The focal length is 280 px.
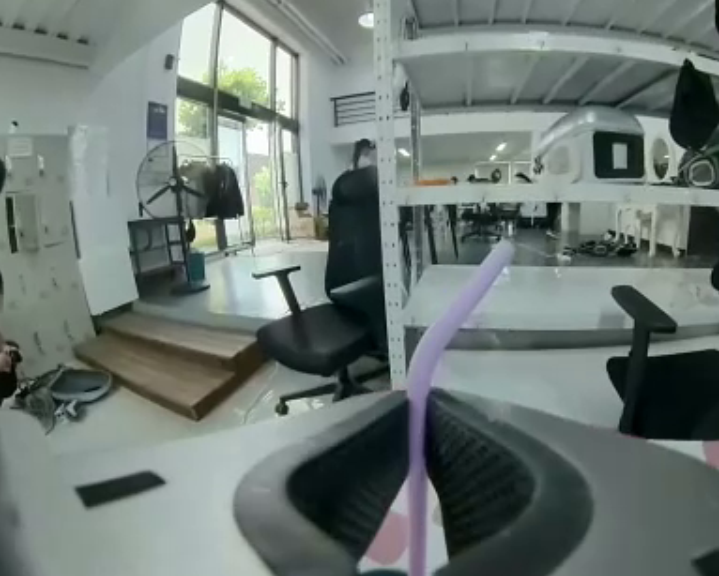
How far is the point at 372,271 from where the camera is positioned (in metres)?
1.298

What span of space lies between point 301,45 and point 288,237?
4.302 metres

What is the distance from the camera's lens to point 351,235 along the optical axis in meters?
1.377

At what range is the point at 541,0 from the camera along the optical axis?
0.644 meters

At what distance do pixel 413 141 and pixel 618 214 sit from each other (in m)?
3.912

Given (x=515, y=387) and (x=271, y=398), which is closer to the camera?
(x=515, y=387)

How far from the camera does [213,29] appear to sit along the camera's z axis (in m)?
3.355

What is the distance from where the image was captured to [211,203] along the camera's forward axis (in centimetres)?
354.8

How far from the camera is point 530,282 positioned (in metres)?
0.979

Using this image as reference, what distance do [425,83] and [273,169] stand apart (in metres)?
5.160

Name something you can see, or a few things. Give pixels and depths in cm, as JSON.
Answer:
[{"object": "purple straw", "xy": [421, 409], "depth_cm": 10.3}]

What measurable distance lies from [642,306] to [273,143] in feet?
19.846

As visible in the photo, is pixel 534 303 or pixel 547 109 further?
pixel 547 109

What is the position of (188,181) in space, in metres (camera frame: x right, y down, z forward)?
(-2.055, -1.191, 3.071)

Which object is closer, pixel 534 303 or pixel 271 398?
pixel 534 303

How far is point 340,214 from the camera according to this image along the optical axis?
1.423 metres

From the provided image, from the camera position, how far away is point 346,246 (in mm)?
1407

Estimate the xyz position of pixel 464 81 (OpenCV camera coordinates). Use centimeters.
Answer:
(34.6, -72.9, 79.6)
